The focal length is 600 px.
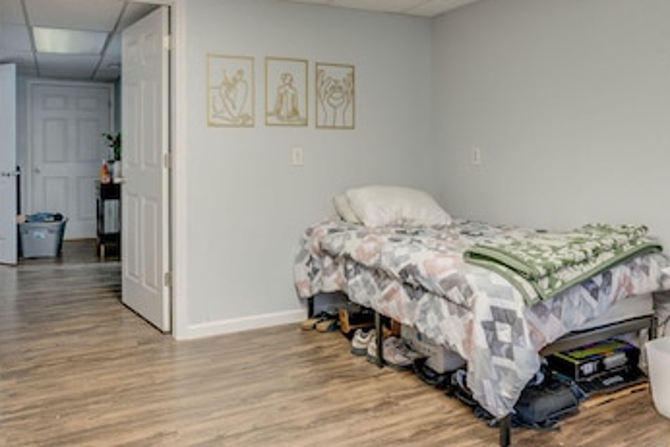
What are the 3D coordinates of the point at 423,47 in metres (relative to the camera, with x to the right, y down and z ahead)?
(0.65, -1.30, 4.24)

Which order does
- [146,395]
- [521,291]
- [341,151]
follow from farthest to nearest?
[341,151] > [146,395] > [521,291]

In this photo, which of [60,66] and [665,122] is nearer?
[665,122]

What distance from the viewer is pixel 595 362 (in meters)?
2.72

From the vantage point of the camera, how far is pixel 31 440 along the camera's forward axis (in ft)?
8.18

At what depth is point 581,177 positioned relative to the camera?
10.2 ft

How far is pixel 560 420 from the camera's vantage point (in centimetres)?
253

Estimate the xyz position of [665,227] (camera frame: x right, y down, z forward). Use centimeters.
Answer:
(153, 1, 270)

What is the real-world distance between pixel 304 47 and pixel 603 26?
1.84m

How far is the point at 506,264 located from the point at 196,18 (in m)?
2.37

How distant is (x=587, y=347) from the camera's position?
9.25 feet

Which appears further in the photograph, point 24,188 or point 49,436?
point 24,188

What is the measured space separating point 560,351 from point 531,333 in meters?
0.35

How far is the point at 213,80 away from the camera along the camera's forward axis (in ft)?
11.8

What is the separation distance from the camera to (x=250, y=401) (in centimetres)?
282

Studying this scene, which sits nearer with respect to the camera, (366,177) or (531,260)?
(531,260)

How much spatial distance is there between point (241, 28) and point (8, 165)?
3.61 metres

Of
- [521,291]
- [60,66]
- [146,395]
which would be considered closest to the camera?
[521,291]

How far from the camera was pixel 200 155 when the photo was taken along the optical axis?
3.64 metres

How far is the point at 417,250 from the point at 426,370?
2.00ft

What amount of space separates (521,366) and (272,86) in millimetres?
2346

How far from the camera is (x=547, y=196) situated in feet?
11.0

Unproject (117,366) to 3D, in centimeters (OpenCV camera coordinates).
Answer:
(-112, 72, 327)
